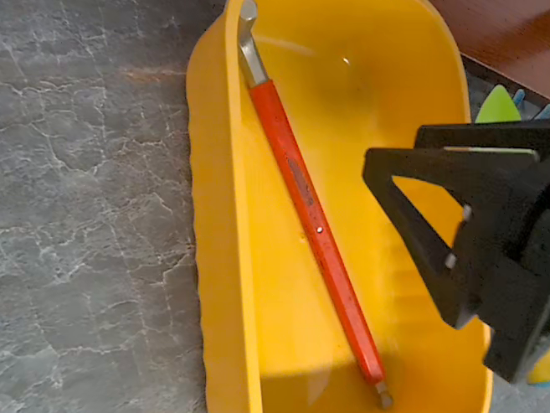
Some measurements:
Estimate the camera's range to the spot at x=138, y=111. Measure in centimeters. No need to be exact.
~28 cm
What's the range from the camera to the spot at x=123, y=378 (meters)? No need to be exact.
~0.26 m
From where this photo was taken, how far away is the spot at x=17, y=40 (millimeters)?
~250 mm
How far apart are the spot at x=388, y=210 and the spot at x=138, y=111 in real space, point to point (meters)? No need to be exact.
~0.13 m
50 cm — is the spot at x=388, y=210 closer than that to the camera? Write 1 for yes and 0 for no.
1
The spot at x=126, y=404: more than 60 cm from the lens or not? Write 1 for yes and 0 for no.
0
